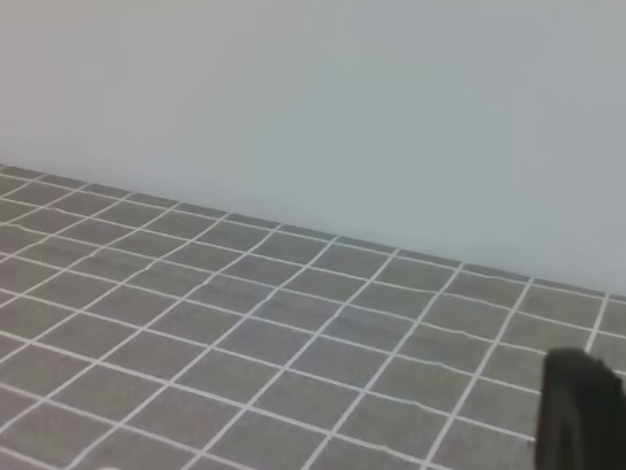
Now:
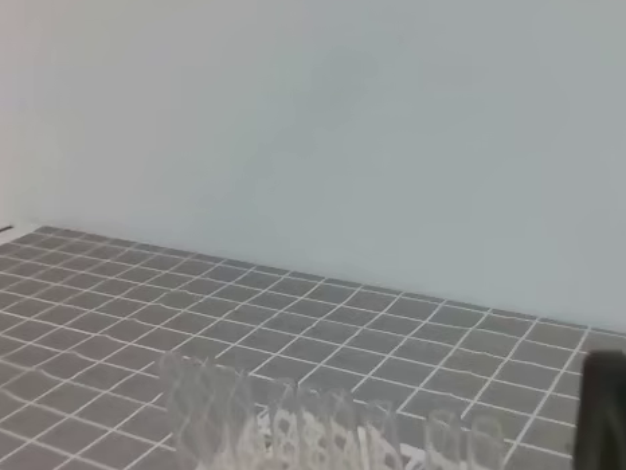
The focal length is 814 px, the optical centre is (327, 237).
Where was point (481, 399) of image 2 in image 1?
[462, 411]
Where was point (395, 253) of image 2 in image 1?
[329, 180]
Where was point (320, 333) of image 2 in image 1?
[217, 296]
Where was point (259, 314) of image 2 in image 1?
[127, 264]
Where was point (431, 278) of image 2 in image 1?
[380, 218]
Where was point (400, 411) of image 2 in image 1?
[337, 433]
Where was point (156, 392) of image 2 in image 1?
out of view
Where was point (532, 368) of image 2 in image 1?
[535, 359]
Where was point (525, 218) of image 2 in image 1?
[526, 132]
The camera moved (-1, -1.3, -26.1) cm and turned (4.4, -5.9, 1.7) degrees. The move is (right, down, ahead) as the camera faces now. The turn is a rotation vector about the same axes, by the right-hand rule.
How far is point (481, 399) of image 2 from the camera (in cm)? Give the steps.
In image 1: (462, 411)
Lens distortion: small
With the camera's turn undone = (462, 411) rotated by (-4.4, 5.9, -1.7) degrees = (560, 477)
Parallax in x = 560 − 481 = 79 px
Pixels from centre = 560 − 327 = 233 px
Depth = (focal length × move right − pixels from centre × move ahead) ÷ parallax = (814 × (-1) − 233 × (-26.1)) ÷ 79 = (-814 − (-6081.3)) ÷ 79 = 5267.3 ÷ 79 = 66.7 cm
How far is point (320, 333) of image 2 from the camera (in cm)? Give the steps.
In image 1: (217, 296)
Lens distortion: small
With the camera's turn undone = (217, 296) rotated by (-4.4, 5.9, -1.7) degrees = (304, 361)
Parallax in y = 361 − 333 = 28 px
Pixels from centre = 361 − 237 = 124 px
Depth = (focal length × move down − pixels from centre × move ahead) ÷ parallax = (814 × (-1.3) − 124 × (-26.1)) ÷ 28 = (-1058.2 − (-3236.4)) ÷ 28 = 2178.2 ÷ 28 = 77.8 cm
